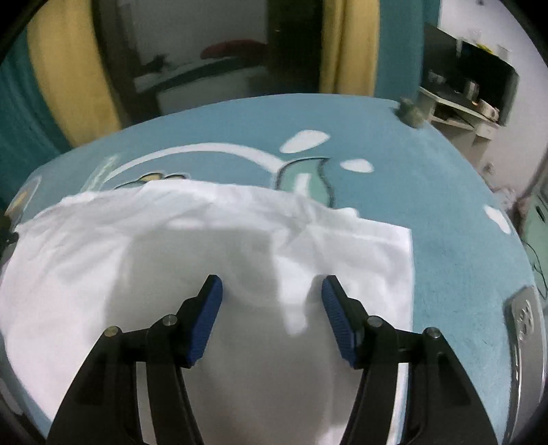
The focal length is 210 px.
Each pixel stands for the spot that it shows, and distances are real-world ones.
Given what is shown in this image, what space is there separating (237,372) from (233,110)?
1.152 feet

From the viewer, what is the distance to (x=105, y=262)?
13.8 cm

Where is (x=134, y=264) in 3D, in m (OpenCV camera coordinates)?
(-0.109, 0.029, 0.137)

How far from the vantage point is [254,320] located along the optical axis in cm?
11.0

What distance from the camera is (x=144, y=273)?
0.13 meters

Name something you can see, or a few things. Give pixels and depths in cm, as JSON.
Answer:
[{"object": "shirt", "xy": [171, 246], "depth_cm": 14.4}, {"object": "teal blanket", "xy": [394, 164], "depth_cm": 19.5}]

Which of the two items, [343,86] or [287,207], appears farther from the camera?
[343,86]

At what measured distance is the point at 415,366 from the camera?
0.172 feet

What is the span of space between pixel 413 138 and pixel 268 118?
0.701 ft

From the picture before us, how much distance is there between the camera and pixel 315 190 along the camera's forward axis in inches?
7.00

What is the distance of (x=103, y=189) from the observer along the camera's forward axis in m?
0.22

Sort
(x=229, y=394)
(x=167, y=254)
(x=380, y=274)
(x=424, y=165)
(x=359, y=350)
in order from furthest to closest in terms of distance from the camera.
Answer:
(x=424, y=165) → (x=167, y=254) → (x=380, y=274) → (x=229, y=394) → (x=359, y=350)

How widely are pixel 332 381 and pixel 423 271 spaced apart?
9.8 centimetres

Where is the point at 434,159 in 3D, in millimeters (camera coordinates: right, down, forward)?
(210, -88, 203)

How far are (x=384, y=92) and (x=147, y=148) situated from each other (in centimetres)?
76.4

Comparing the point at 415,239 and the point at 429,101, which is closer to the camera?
the point at 415,239

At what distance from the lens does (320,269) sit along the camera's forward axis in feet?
0.41

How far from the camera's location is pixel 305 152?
0.21 meters
